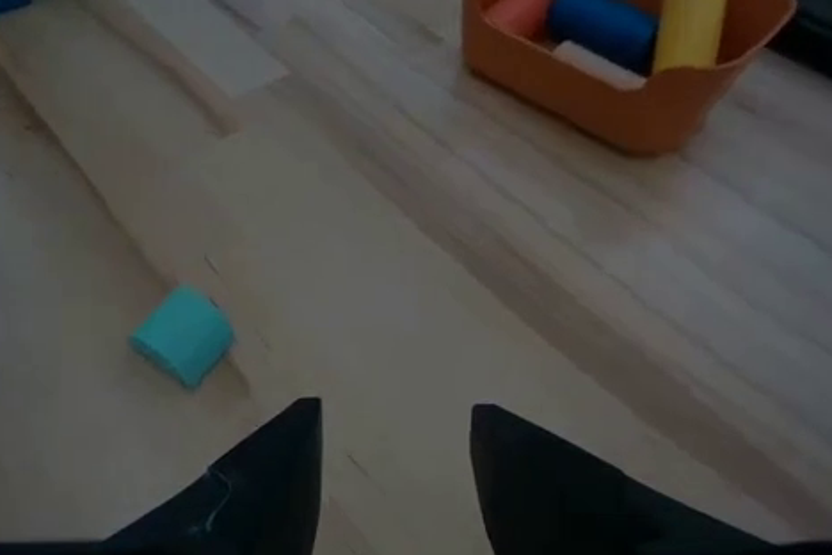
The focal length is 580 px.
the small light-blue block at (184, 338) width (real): 0.032 m
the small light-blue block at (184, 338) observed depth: 0.229 m
